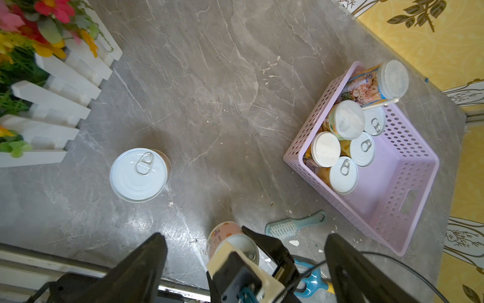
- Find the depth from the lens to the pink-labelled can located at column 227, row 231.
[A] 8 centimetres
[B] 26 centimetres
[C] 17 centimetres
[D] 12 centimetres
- B
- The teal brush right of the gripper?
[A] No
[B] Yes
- B
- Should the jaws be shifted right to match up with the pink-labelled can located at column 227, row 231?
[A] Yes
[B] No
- B
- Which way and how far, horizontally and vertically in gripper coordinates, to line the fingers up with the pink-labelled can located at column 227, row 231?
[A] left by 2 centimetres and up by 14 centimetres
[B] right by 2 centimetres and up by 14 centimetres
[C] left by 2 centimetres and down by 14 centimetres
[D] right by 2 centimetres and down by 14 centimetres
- C
